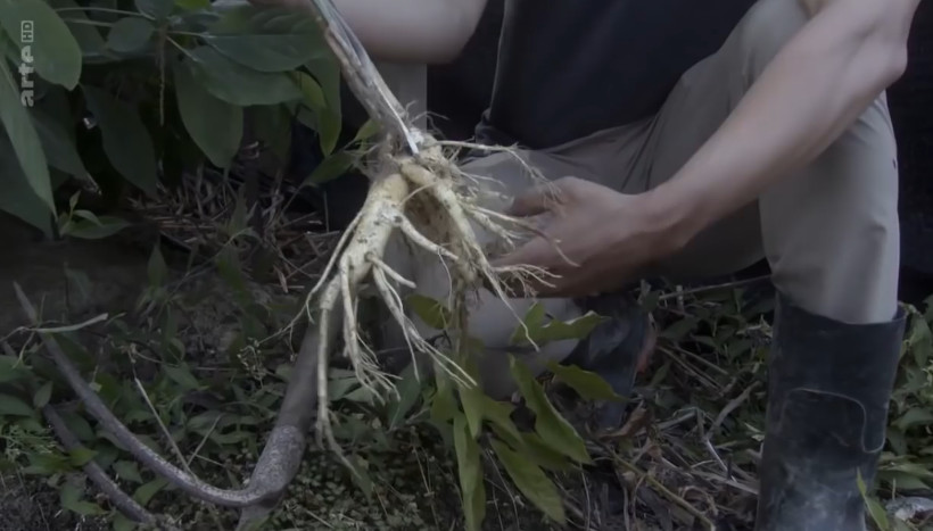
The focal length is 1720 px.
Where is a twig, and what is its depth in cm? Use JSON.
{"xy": [129, 437], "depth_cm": 193.7}
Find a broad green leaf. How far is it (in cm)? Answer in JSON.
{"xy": [239, 80], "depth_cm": 199.0}
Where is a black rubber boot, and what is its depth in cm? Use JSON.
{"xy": [614, 351], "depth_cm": 234.1}
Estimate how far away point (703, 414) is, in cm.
253.3
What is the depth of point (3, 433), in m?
2.044
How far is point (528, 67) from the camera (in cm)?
238.1
